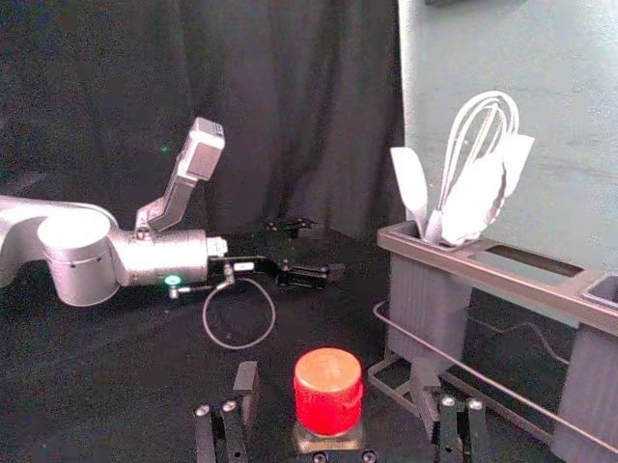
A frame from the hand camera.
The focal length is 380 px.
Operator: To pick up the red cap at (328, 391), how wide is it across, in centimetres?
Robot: 3.0 cm
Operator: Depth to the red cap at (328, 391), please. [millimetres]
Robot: 155 mm
